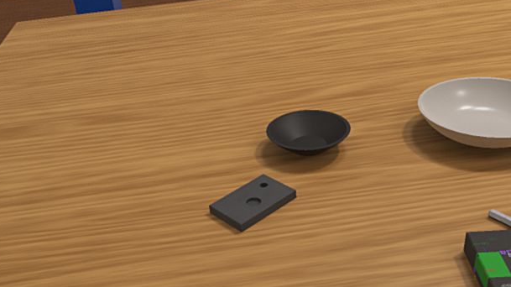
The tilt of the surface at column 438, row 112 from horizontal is 38°.
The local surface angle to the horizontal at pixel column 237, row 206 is 0°.
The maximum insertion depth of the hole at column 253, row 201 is 3 mm.
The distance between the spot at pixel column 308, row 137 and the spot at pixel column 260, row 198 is 119 mm.
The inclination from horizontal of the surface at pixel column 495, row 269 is 0°.
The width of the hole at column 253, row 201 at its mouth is 13 mm.
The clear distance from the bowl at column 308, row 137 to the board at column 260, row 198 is 33 mm.
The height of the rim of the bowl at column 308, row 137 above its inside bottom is 17 mm.
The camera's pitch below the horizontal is 29°.
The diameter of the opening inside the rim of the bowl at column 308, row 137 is 74 mm.
